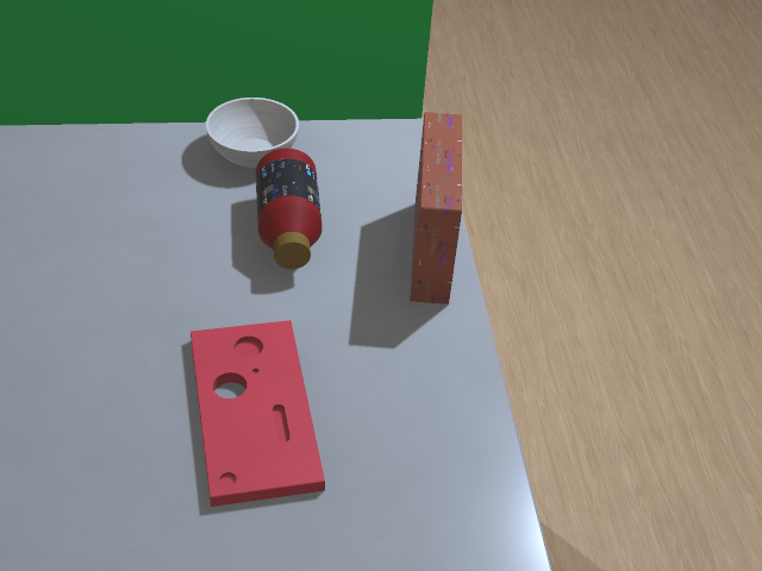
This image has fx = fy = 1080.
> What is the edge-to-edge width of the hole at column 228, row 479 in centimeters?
1.1
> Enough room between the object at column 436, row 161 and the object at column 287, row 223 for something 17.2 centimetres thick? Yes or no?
No.
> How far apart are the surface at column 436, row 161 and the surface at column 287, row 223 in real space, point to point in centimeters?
13.2
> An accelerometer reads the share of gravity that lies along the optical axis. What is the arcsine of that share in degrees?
44
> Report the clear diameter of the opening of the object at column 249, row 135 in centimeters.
8.0
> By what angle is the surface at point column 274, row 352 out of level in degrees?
0
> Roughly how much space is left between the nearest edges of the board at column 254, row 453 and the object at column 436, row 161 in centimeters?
10.3
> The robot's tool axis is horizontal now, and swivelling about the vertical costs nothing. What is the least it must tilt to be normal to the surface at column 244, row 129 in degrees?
43
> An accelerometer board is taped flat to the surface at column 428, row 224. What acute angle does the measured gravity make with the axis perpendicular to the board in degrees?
90
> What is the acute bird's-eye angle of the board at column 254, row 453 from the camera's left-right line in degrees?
78
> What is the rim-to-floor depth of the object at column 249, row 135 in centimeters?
3.2
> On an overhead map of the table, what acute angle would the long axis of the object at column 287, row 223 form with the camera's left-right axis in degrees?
84
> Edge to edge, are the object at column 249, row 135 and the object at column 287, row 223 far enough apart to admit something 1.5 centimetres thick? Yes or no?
Yes.
